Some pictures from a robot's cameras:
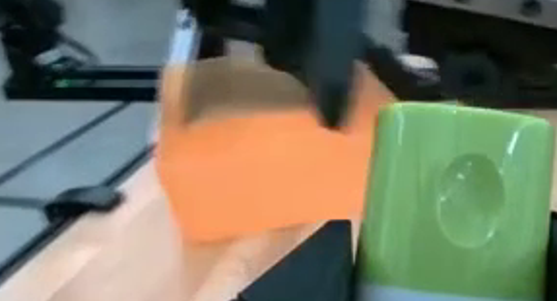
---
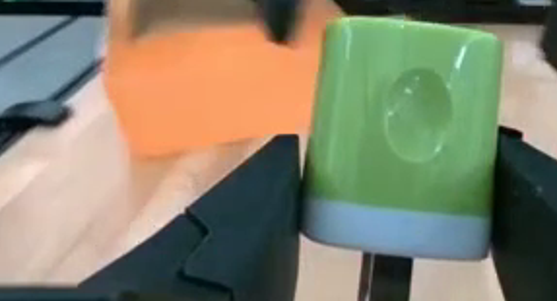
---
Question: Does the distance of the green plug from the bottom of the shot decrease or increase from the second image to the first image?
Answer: decrease

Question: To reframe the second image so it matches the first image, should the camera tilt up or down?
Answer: up

